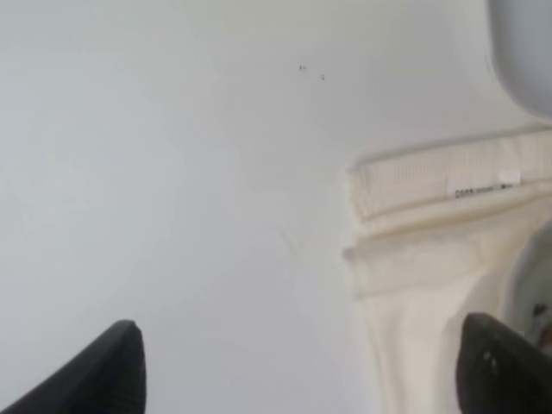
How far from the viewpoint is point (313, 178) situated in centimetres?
21.8

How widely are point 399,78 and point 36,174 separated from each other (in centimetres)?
15.4

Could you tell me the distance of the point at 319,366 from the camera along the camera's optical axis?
9.49 inches

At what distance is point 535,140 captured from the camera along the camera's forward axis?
0.688ft

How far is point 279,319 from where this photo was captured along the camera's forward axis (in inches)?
9.33

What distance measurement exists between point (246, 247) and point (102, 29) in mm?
105

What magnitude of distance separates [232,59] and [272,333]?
12.1 cm

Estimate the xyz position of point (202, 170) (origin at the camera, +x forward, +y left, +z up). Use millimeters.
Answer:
(219, 30, 15)

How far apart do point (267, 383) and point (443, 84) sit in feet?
0.499

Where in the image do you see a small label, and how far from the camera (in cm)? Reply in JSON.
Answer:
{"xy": [486, 188], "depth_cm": 21.6}

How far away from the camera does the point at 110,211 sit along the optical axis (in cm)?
22.6

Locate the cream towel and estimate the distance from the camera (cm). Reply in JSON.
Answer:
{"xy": [432, 242], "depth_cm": 22.2}

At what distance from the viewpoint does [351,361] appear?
0.786ft

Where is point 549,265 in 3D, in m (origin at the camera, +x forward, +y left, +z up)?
(0.221, -0.115, -0.025)

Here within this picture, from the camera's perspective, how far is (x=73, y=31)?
8.12 inches

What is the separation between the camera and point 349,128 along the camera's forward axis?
0.212 meters
